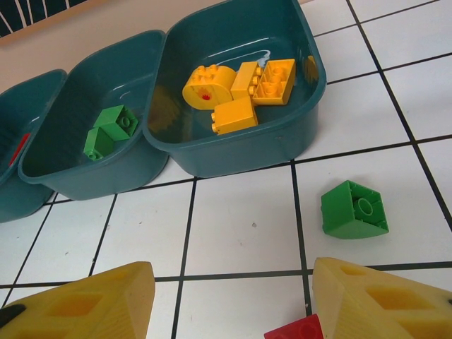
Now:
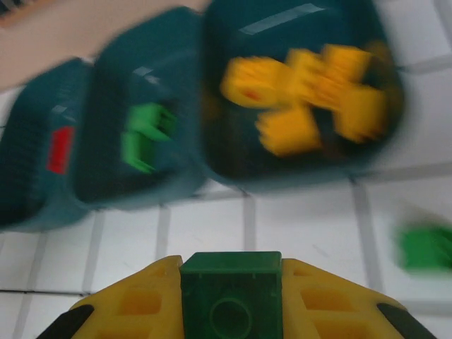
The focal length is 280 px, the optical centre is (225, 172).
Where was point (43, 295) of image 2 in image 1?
out of view
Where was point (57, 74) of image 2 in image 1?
[38, 84]
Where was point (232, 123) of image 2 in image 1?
[187, 122]
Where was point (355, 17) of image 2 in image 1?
[295, 40]
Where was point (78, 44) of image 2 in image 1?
[65, 68]
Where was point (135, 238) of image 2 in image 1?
[80, 226]
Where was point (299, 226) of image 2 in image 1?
[236, 204]
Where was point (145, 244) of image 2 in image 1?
[88, 231]
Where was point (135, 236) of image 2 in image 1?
[80, 225]
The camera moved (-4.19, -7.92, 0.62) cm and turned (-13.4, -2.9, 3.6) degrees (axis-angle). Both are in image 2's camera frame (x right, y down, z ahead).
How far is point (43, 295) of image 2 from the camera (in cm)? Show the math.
Match in image 1: out of view, so can't triangulate
Depth by eye ≈ 34.3 cm
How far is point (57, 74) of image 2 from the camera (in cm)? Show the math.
Match in image 1: (38, 84)
Lens distortion: small
Corrected for the turn = (38, 84) rotated by (13.4, 2.9, -3.6) degrees = (33, 23)
Disparity in y = 23 - 74 = -51 px
Pixels from centre = 23 - 172 = -149 px
Depth = (focal length * move down - pixels from centre * move ahead) / disparity = (280 * (-7.92) - (-149) * 0.62) / (-51) = (-2217.6 - (-92.38)) / (-51) = -2125.22 / (-51) = 41.7 cm
